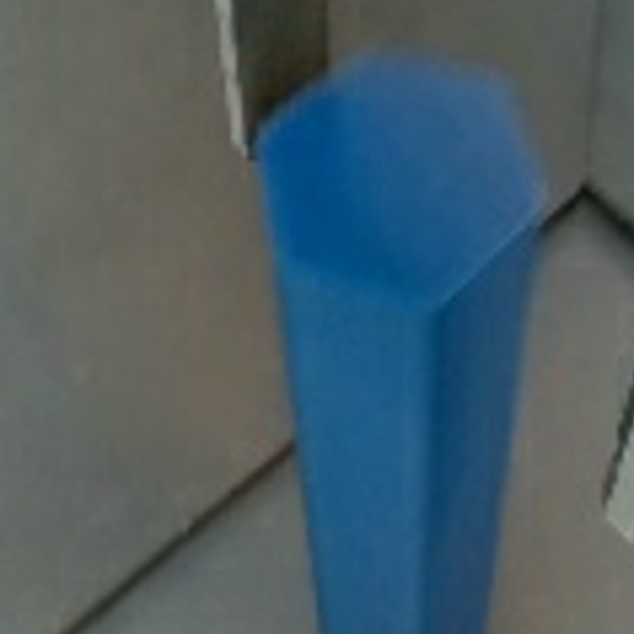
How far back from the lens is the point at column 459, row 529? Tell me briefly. 176 mm from the camera.
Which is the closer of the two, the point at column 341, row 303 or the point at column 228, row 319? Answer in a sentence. The point at column 341, row 303 is the nearer one.
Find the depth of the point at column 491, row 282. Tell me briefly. Maybe 137 mm.
